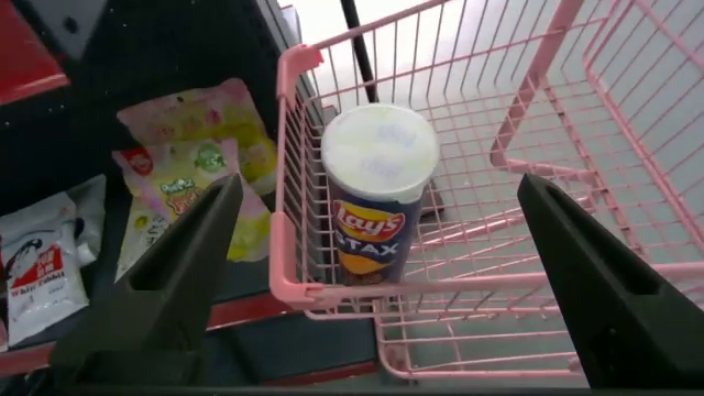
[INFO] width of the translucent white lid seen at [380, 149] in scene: 0.07 meters
